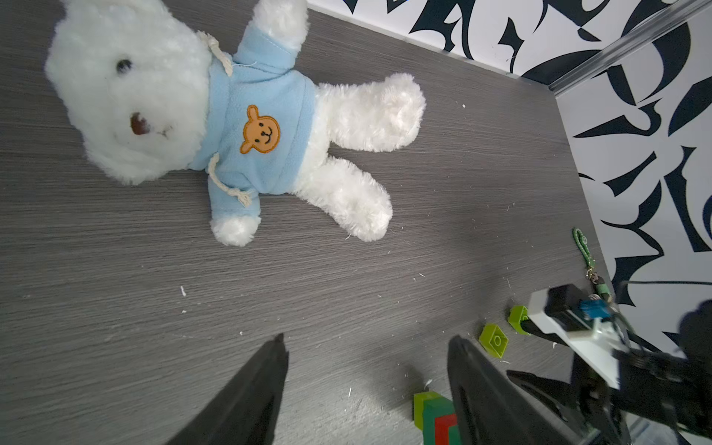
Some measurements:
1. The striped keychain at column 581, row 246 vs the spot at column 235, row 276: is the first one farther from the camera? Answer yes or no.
Yes.
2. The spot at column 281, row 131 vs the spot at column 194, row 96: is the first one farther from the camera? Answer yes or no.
Yes.
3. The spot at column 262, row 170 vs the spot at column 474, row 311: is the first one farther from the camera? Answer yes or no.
No.
